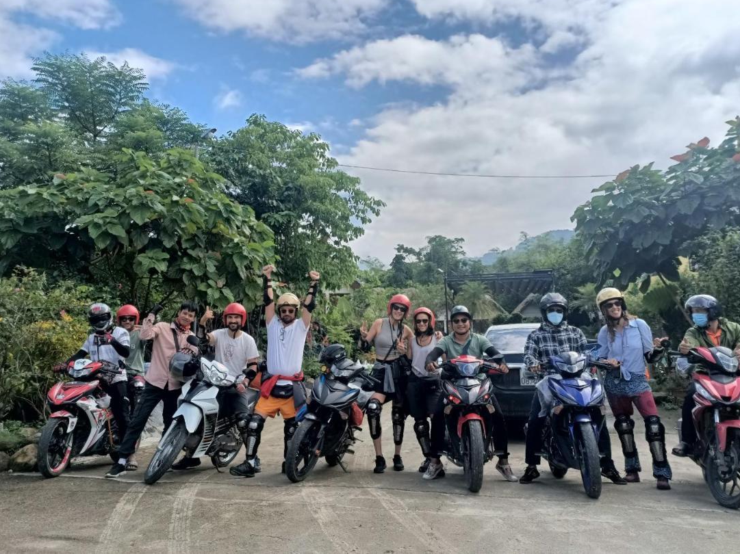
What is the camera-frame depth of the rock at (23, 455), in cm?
595.7
